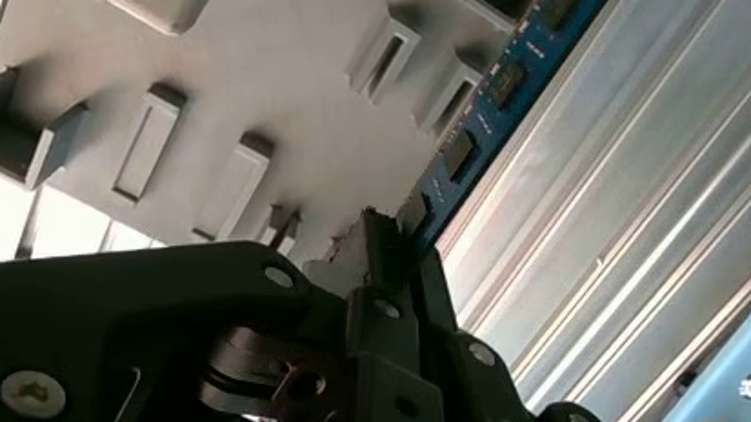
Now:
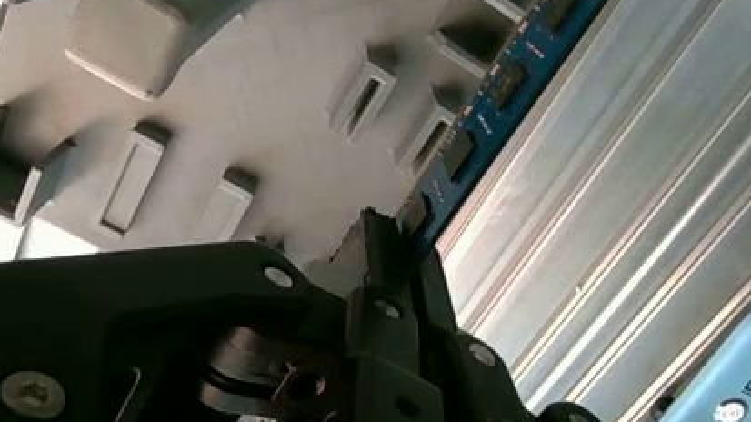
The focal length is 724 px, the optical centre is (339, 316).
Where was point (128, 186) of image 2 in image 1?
[141, 151]
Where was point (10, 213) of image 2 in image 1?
[20, 177]
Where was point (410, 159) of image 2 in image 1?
[432, 121]
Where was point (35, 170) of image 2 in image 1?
[47, 131]
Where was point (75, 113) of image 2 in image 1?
[87, 77]
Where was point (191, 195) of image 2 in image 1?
[207, 162]
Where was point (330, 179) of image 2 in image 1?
[348, 144]
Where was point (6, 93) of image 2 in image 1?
[17, 55]
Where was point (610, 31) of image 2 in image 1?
out of view
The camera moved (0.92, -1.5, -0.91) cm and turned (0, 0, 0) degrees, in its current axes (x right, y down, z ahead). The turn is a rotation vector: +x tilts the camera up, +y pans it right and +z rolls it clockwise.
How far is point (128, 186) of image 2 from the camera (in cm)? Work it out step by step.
Match in image 1: (141, 151)
Lens distortion: small
With the camera's turn undone = (141, 151) rotated by (0, 0, 0) degrees = (141, 151)
Parallax in y = 151 - 186 = -35 px
Pixels from centre = 151 - 316 = -165 px
Depth = (focal length * move down - pixels from centre * move ahead) / parallax = (724 * (-1.5) - (-165) * (-0.91)) / (-35) = (-1086 - 150.15) / (-35) = -1236.15 / (-35) = 35.3 cm
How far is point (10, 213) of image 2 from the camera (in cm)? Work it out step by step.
Match in image 1: (20, 177)
Lens distortion: small
With the camera's turn undone = (20, 177) rotated by (0, 0, 0) degrees = (20, 177)
Parallax in y = 177 - 213 = -36 px
Pixels from centre = 177 - 316 = -139 px
Depth = (focal length * move down - pixels from centre * move ahead) / parallax = (724 * (-1.5) - (-139) * (-0.91)) / (-36) = (-1086 - 126.49) / (-36) = -1212.49 / (-36) = 33.7 cm
